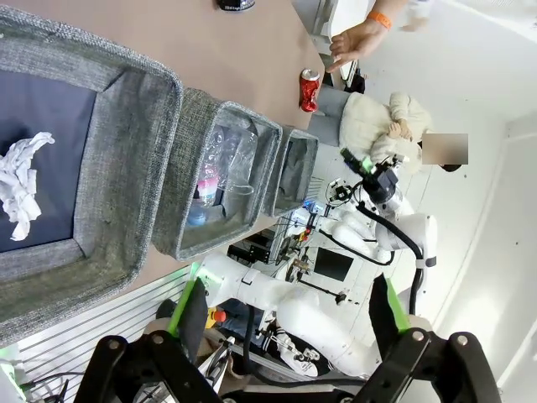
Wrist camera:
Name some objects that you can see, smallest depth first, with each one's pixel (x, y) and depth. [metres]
1. crumpled white paper: [18, 181], 0.189 m
2. gray fabric basket: [134, 119], 0.282 m
3. gray fabric basket: [200, 112], 0.341 m
4. clear plastic bottle: [205, 191], 0.448 m
5. red soda can: [309, 79], 0.800 m
6. gray fabric basket: [292, 172], 0.945 m

